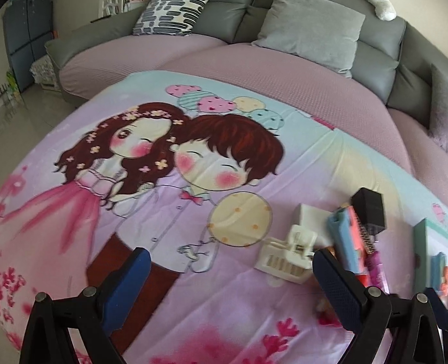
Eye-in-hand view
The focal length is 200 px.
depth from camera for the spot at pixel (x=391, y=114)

Looks like 59.3 cm.

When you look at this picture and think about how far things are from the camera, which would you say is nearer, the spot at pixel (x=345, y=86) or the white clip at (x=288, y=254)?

The white clip at (x=288, y=254) is closer.

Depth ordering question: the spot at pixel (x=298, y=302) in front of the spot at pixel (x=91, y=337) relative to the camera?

No.

